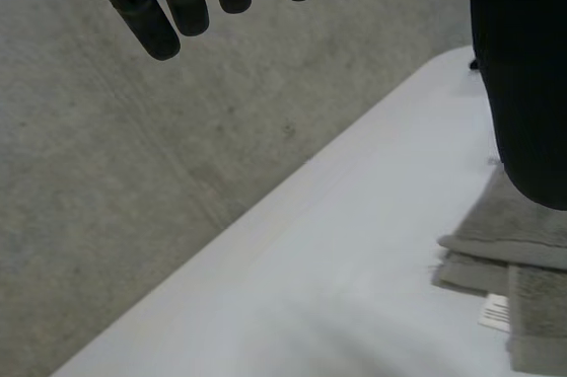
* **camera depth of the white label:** 29.1cm
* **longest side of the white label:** 2.6cm
